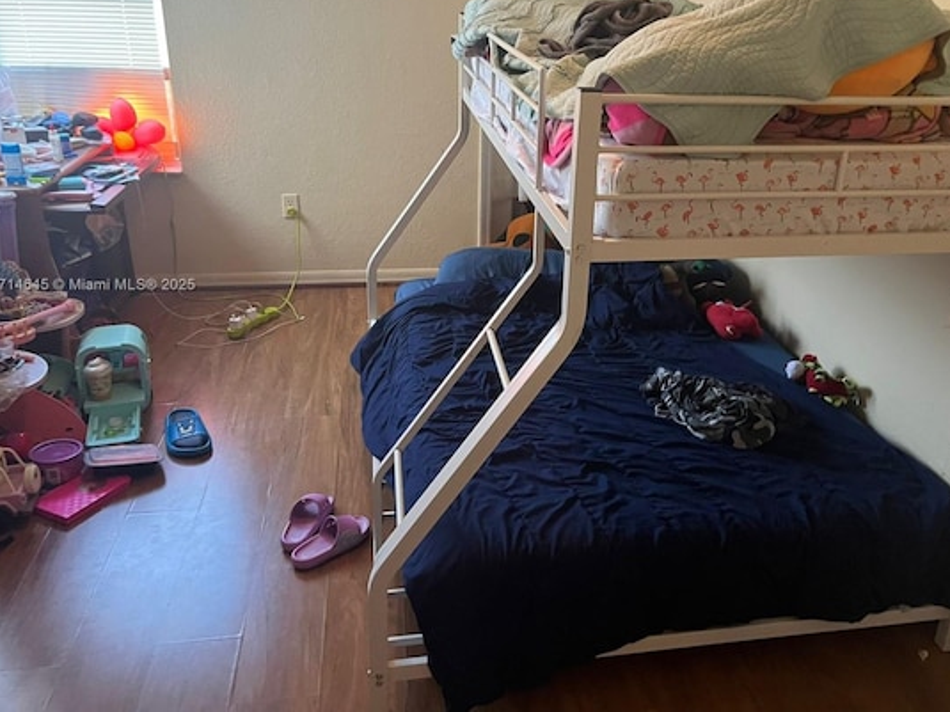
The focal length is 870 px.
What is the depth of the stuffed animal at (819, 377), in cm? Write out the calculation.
Edges: (790, 360), (861, 405)
Actual span ≈ 22.3 cm
Apparent span = √((861 − 790)² + (405 − 360)²) = 84 px
Depth = focal length × actual span / apparent span = 870 × 22.3 / 84 = 231.0 cm
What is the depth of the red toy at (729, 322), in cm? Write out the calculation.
Edges: (706, 320), (759, 320)
Actual span ≈ 16.5 cm
Apparent span = 759 − 706 = 53 px
Depth = focal length × actual span / apparent span = 870 × 16.5 / 53 = 270.8 cm
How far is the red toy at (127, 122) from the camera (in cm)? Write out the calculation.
Edges: (109, 106), (162, 141)
Actual span ≈ 26.0 cm
Apparent span = √((162 − 109)² + (141 − 106)²) = 64 px
Depth = focal length × actual span / apparent span = 870 × 26.0 / 64 = 353.4 cm
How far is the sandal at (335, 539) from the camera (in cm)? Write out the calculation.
Edges: (290, 560), (368, 519)
Actual span ≈ 21.9 cm
Apparent span = √((368 − 290)² + (560 − 519)²) = 88 px
Depth = focal length × actual span / apparent span = 870 × 21.9 / 88 = 216.5 cm
